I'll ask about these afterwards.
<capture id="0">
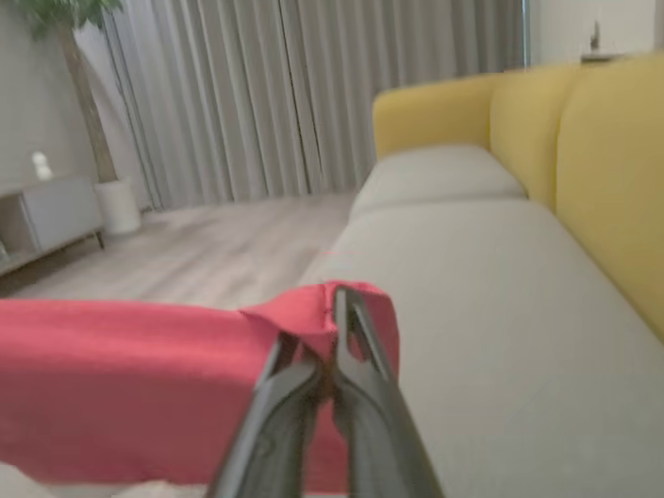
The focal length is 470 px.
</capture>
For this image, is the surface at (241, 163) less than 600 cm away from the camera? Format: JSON {"value": true}
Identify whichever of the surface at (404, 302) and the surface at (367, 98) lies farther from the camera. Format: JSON {"value": "surface at (367, 98)"}
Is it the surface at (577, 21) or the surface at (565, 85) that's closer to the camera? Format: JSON {"value": "surface at (565, 85)"}
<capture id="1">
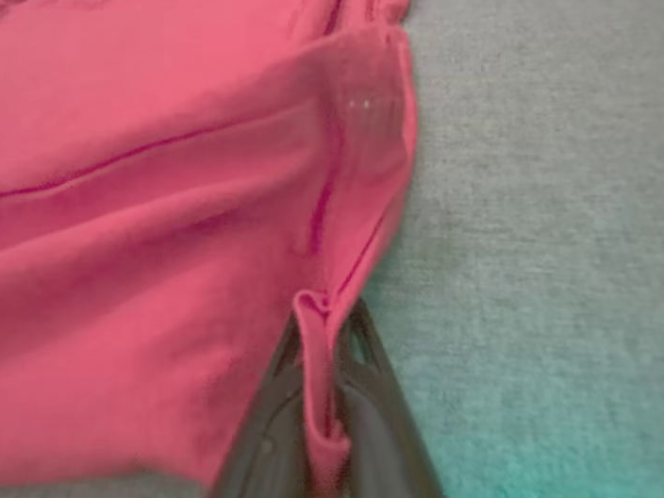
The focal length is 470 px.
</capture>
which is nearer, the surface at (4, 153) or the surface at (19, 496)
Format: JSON {"value": "surface at (19, 496)"}
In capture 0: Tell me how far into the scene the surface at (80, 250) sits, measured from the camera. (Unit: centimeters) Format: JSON {"value_cm": 293}
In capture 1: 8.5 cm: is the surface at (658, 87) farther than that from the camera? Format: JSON {"value": true}
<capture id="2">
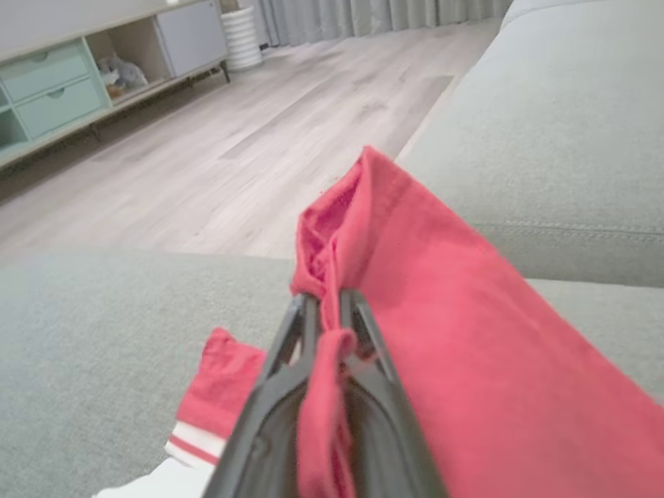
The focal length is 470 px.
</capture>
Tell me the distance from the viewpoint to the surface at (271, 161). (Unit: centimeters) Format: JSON {"value_cm": 165}
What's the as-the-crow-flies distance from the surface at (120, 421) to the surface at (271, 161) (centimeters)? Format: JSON {"value_cm": 145}
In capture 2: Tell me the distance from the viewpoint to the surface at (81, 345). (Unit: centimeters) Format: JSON {"value_cm": 33}
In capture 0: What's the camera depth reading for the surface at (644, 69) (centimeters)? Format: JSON {"value_cm": 84}
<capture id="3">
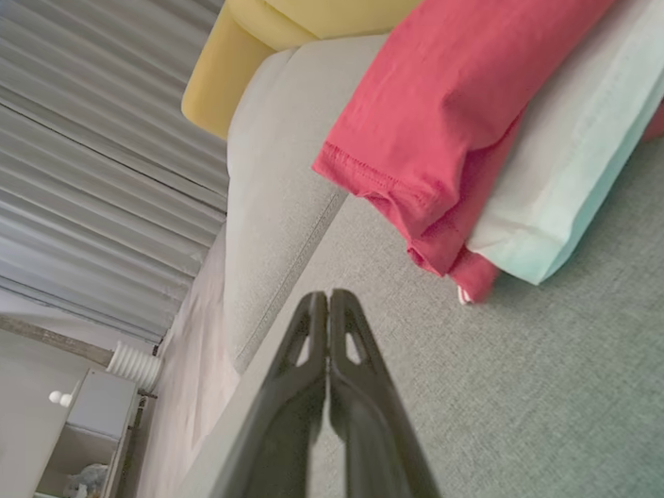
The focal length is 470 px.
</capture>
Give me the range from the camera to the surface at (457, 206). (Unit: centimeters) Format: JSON {"value_cm": 19}
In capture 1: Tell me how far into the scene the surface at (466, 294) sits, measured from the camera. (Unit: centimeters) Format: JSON {"value_cm": 10}
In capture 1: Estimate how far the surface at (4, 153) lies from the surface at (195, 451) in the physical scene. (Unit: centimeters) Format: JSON {"value_cm": 13}
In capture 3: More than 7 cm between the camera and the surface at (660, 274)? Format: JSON {"value": true}
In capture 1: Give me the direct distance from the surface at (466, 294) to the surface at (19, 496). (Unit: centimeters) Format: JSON {"value_cm": 10}
